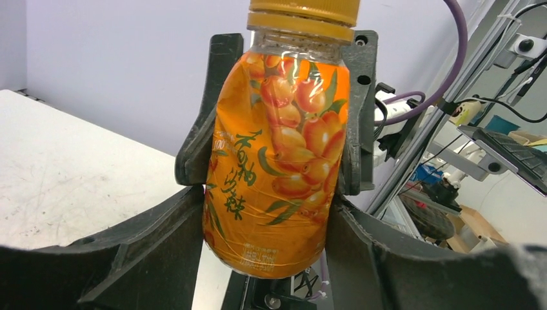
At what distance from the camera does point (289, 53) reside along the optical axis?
90 mm

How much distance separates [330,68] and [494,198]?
2.87 metres

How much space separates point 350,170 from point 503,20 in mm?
693

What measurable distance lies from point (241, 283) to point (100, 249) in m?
0.49

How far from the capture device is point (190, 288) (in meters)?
0.12

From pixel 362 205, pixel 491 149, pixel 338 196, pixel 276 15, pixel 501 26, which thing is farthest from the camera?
pixel 362 205

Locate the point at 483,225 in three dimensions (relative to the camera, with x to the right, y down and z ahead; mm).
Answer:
(1679, 528, 2189)

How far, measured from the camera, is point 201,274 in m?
0.49

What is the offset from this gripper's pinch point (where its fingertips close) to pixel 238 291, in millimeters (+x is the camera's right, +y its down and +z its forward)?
(-54, 217, 340)

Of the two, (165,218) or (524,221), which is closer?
(165,218)

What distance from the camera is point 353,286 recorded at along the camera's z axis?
0.279ft

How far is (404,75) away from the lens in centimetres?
71.6

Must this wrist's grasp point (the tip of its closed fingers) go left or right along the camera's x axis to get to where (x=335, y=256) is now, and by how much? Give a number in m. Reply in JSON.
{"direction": "right", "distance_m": 0.030}

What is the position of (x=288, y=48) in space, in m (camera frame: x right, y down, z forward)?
(0.005, -0.036, 0.091)

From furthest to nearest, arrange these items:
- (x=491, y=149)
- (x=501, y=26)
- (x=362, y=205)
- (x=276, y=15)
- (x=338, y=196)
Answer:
1. (x=362, y=205)
2. (x=501, y=26)
3. (x=491, y=149)
4. (x=338, y=196)
5. (x=276, y=15)

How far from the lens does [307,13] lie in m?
0.09

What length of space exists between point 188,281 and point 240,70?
0.09 m

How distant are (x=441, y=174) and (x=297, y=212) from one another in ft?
4.87

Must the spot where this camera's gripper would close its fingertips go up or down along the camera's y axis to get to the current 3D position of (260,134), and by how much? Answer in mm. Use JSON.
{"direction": "up", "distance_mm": 25}

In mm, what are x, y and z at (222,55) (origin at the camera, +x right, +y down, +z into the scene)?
(-32, -65, 177)

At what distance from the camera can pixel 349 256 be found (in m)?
0.09

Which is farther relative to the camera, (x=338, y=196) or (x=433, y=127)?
(x=433, y=127)

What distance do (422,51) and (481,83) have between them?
0.15 meters

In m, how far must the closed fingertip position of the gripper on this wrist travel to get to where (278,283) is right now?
0.43

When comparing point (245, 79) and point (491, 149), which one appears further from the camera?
point (491, 149)

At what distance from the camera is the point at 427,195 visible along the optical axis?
1.30m

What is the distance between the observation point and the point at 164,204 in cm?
11.1
